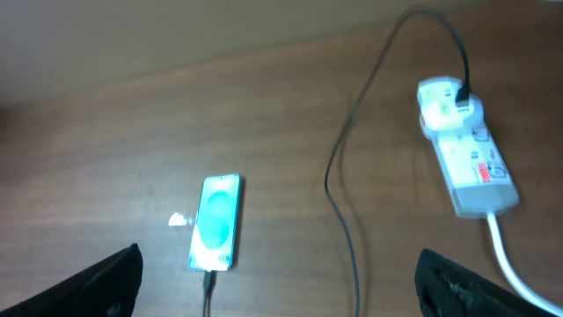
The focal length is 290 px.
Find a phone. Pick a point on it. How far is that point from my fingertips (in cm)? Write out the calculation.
Where the fingertips would meet: pixel (278, 262), depth ≈ 9.5 cm
Phone: pixel (212, 249), depth ≈ 41.5 cm
Ahead = object depth − fingertip depth = 41.5 − 9.5 = 32.0 cm
Right of the fingertips ≈ -9.6 cm
Down from the fingertips ≈ 9.9 cm
Distance = √(ahead² + right² + down²) = √(32.0² + (-9.6)² + 9.9²) = 34.8 cm
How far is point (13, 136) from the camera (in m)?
0.74
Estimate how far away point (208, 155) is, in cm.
51.7
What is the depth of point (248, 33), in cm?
59.5
